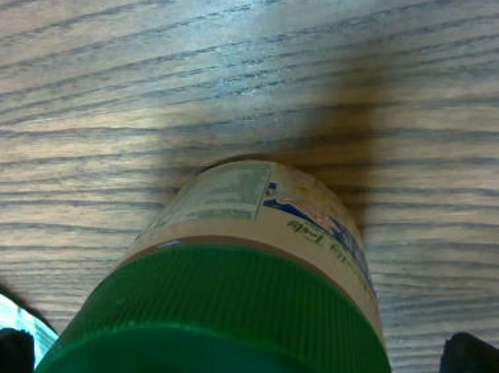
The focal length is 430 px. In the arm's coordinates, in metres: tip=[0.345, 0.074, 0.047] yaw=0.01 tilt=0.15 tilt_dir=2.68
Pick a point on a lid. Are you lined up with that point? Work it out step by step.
Lid: at (215, 348)
Going straight down, the gripper lands at: (261, 242)
Gap right in the image ≈ 0.000 m
Gap up in the image ≈ 0.022 m (measured parallel to the ground, though from here the point appears below the landing spot)
Image right, in the arm's axes = (cos(yaw), sin(yaw)) = (cos(0.01), sin(0.01)) = (1.000, 0.010)
Image up, in the arm's axes = (-sin(yaw), cos(yaw)) = (-0.010, 1.000)
Move = gap right · image right + gap up · image up = 0.000 · (1.000, 0.010) + 0.022 · (-0.010, 1.000) = (0.000, 0.022) m
Target = tip + move = (0.345, 0.074) + (0.000, 0.022) = (0.345, 0.096) m
Length of the move = √(0.000² + 0.022²) = 0.022 m
Lined up (within 0.02 m)? 0.022 ≥ 0.02, so no
